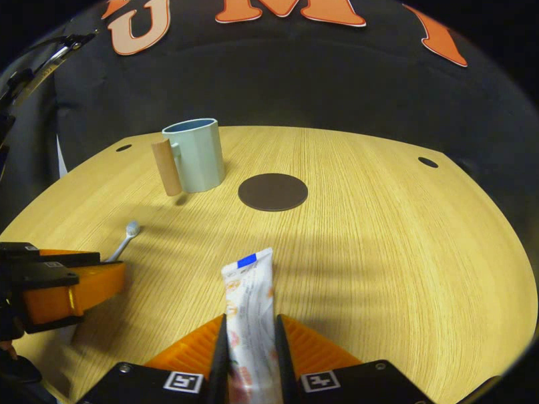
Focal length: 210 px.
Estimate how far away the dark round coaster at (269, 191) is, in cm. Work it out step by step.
True size ≈ 9.2 cm
Edge pixels: (238, 192), (307, 192)
Size in the image = 307 - 238 = 69 px
Depth = focal length · true size / size in the image = 210 · 9.2 / 69 = 28.0 cm
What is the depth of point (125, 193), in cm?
32.3
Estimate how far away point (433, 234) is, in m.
0.196
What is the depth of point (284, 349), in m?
0.093
